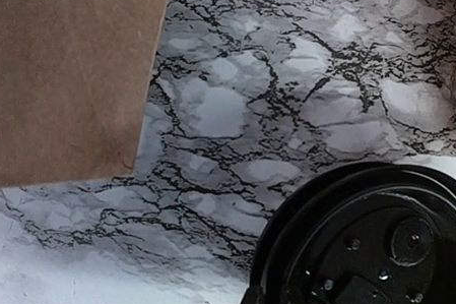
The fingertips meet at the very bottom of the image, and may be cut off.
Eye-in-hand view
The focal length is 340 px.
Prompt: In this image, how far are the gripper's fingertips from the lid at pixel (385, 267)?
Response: About 4.5 centimetres.

